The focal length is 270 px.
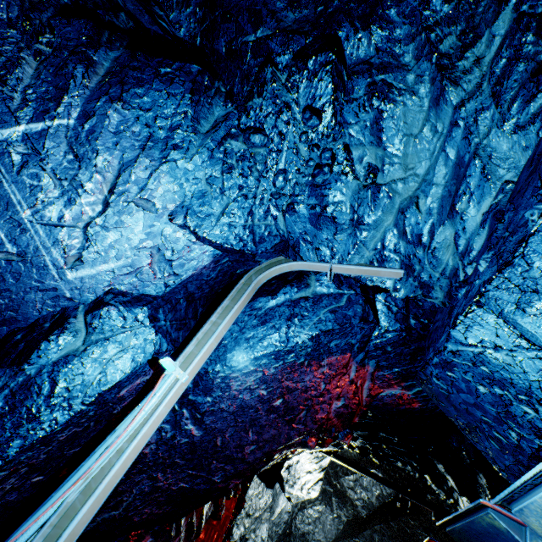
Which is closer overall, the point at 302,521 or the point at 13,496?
the point at 13,496

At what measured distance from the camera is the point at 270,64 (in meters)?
2.42

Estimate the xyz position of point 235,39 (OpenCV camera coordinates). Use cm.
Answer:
(-33, -213, 249)

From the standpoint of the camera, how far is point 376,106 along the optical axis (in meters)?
2.33

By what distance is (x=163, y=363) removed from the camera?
233 cm

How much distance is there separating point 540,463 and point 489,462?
12.2 feet

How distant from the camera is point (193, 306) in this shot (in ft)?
11.0

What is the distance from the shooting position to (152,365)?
281 centimetres

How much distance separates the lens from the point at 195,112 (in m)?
2.60

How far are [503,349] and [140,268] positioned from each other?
303 cm

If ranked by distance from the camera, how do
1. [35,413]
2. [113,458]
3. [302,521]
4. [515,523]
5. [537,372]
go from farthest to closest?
[302,521] > [515,523] > [35,413] > [113,458] > [537,372]

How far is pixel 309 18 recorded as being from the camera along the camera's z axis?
2.32m

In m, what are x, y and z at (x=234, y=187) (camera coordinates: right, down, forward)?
(-0.39, -0.89, 2.88)

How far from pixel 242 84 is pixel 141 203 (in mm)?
1531

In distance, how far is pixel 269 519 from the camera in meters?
12.7

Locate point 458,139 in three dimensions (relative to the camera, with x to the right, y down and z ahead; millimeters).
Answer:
(1465, -1029, 2117)

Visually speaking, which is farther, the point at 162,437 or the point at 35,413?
the point at 162,437

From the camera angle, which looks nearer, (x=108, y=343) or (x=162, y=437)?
(x=108, y=343)

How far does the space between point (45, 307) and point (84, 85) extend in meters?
1.95

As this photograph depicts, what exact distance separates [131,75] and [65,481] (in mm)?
3169

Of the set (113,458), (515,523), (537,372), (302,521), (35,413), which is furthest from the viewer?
(302,521)

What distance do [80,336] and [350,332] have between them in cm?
270

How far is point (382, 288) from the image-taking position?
10.8 ft
